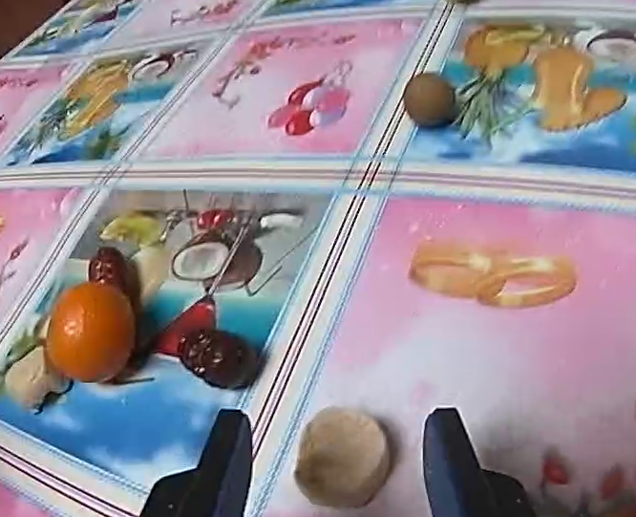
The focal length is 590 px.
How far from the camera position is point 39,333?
225 mm

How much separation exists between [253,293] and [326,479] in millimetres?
80

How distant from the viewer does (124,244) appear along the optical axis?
0.243 m

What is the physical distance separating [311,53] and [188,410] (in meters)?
0.207

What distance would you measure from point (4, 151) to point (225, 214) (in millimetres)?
230

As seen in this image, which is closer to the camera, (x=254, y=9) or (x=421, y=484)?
(x=421, y=484)

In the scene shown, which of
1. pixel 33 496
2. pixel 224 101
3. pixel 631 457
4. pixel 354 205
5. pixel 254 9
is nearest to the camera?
pixel 631 457

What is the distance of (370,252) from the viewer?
19.7 cm

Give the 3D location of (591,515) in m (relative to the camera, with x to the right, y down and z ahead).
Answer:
(0.065, 0.061, 0.120)

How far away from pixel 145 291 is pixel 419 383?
0.114 meters

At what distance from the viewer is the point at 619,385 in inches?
5.48

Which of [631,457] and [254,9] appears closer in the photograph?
[631,457]

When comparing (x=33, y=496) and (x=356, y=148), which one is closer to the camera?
(x=33, y=496)

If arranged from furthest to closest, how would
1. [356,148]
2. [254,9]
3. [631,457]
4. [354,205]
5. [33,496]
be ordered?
1. [254,9]
2. [356,148]
3. [354,205]
4. [33,496]
5. [631,457]

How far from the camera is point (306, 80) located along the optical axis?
0.288m

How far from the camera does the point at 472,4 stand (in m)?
0.300

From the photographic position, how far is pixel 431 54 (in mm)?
271

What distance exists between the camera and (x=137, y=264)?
0.231 metres

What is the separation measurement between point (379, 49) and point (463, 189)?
120mm

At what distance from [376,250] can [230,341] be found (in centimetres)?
5.8

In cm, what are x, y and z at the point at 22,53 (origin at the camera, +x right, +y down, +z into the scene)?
(-27.8, -19.4, 48.0)

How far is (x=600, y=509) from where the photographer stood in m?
0.121

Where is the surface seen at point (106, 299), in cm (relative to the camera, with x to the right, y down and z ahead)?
(-6.9, 1.3, 18.3)
